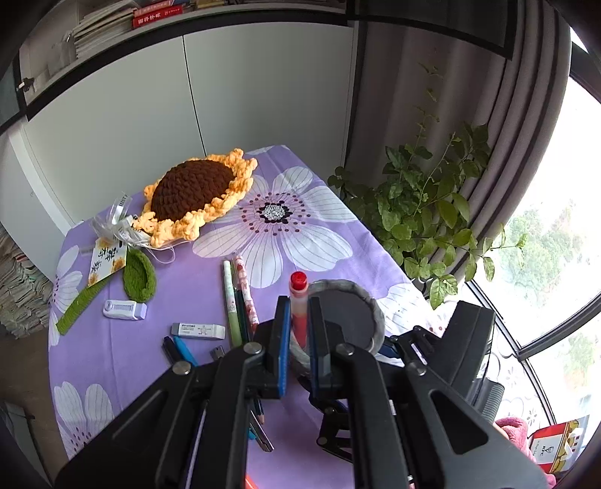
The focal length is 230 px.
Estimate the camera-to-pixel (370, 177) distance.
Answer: 89.6 centimeters.
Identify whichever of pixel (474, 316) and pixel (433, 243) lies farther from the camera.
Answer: Pixel (433, 243).
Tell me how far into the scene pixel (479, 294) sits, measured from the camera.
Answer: 87.0 centimeters.
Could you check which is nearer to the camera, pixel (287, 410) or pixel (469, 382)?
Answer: Pixel (469, 382).
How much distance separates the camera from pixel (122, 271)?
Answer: 27.3 centimeters.
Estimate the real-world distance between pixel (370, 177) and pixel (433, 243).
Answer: 44.6 centimeters.
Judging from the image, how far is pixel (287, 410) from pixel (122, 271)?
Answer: 30.2 centimeters.
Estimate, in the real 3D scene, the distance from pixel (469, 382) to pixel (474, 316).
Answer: 4.6 centimeters.
